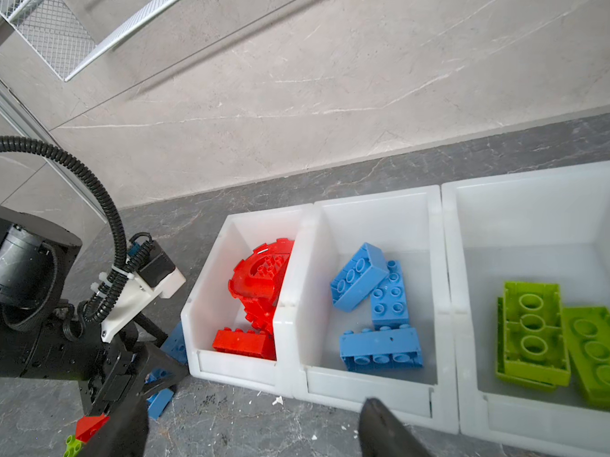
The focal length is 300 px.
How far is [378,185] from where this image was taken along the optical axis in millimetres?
451

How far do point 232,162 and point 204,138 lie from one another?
6.9 cm

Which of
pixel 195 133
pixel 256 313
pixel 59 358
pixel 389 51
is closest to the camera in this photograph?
pixel 59 358

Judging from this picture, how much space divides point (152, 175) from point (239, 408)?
0.563 m

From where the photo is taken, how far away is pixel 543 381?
0.738 feet

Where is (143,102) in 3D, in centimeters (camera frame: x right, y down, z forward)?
(-31.4, -22.9, 54.9)

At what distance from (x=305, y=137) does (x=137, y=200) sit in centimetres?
49.8

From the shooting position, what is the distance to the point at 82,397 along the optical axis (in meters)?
0.251

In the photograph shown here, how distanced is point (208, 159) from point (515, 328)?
1.799 ft

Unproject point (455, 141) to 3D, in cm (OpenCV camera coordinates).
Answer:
(20.9, -11.7, 48.0)

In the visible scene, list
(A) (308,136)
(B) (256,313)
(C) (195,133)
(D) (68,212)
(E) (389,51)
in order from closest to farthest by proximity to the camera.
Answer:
1. (B) (256,313)
2. (E) (389,51)
3. (A) (308,136)
4. (C) (195,133)
5. (D) (68,212)

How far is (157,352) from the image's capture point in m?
0.282

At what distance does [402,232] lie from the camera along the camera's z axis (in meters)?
0.333

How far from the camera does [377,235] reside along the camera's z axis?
0.343 meters

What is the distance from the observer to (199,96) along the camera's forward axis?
1.708 ft

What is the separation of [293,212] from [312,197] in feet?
0.474

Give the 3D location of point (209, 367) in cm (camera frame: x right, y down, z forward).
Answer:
(-9.9, 13.4, 29.3)

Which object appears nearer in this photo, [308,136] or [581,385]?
[581,385]

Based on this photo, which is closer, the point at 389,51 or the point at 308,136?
the point at 389,51

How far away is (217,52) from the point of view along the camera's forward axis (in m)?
0.465

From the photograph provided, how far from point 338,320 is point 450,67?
0.339m

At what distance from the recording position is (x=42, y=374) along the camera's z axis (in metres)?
0.219

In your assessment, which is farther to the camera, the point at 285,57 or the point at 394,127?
the point at 394,127
